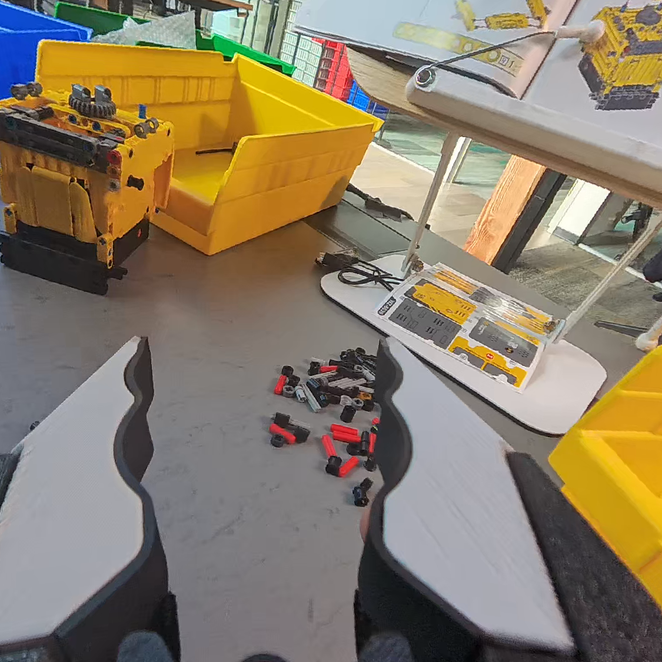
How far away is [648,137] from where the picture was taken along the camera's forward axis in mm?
307

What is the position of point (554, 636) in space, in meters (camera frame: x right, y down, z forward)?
(0.028, 0.040, 0.061)

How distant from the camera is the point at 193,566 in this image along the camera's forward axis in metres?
0.18

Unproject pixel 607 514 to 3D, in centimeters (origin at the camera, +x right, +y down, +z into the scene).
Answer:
(12.8, 9.0, 23.6)

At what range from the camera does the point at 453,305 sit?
436 mm

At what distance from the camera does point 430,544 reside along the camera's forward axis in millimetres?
72

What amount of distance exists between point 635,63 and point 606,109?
2.6 centimetres

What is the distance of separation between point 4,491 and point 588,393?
41.4 cm

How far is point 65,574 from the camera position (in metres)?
0.06

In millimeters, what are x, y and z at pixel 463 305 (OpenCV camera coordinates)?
(110, -17, 443)

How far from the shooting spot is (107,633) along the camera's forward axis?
58mm

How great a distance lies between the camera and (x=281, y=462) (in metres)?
0.24

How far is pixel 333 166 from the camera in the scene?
0.53m

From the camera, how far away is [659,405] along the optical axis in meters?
0.26
